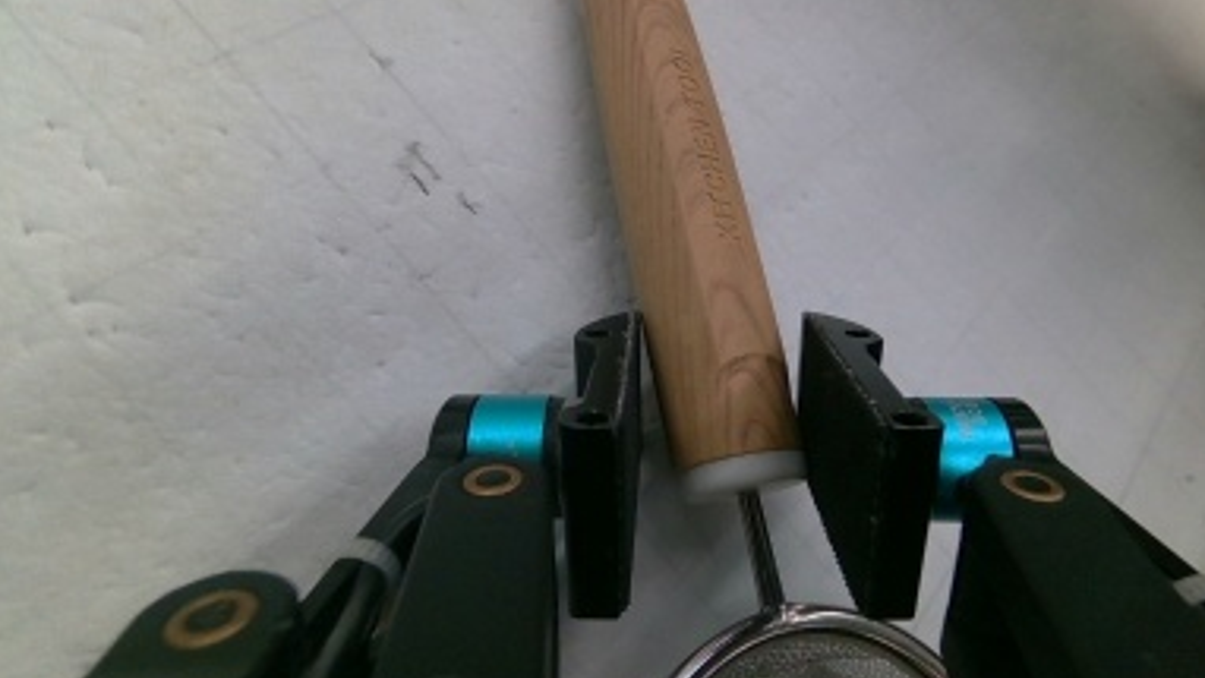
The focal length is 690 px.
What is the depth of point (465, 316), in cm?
10.8
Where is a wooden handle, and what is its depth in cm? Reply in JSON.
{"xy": [717, 361], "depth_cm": 9.0}
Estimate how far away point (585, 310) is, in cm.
11.6
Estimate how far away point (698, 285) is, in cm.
9.2
